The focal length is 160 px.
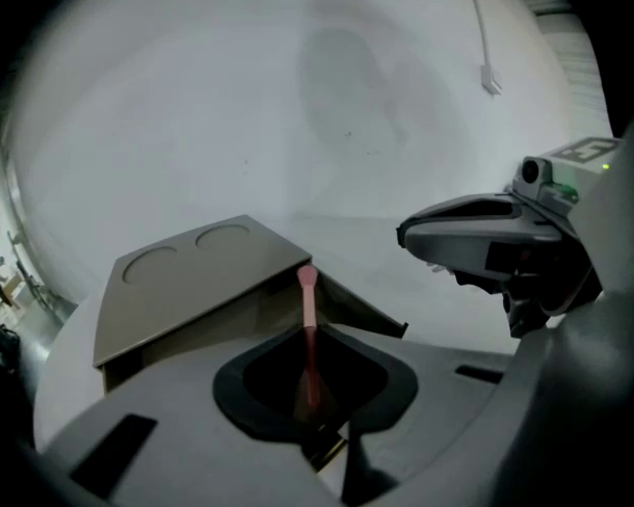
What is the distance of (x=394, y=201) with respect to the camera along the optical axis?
0.395 meters

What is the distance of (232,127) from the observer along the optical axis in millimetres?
278

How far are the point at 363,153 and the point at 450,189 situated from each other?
1.019 feet

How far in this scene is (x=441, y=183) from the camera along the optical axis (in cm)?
37.4

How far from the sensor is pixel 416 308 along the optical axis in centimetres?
18.3

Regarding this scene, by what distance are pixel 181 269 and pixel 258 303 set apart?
0.101 m

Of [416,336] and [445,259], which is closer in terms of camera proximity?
[445,259]

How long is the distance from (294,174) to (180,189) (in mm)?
329

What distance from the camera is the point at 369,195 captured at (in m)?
0.386

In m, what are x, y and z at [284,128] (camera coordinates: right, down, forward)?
(-0.074, -0.289, 0.296)

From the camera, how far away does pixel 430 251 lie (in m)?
0.089

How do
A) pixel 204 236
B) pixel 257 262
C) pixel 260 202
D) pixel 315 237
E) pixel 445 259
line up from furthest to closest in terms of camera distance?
pixel 260 202 → pixel 315 237 → pixel 204 236 → pixel 257 262 → pixel 445 259

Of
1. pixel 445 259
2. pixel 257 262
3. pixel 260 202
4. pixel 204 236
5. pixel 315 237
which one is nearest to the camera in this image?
pixel 445 259

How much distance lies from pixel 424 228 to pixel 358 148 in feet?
1.111

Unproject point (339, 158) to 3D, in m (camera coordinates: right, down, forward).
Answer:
(0.055, -0.229, 0.339)

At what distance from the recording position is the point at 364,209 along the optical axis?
0.401m

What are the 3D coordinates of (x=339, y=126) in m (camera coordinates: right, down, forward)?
(0.055, -0.298, 0.302)

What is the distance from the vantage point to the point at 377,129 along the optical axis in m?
0.308

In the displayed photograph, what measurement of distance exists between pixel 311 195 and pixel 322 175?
0.192 ft

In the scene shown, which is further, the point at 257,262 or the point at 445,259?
the point at 257,262

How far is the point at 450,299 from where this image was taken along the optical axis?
192 mm

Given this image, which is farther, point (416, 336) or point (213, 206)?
point (213, 206)

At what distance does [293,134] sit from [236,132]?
139 mm
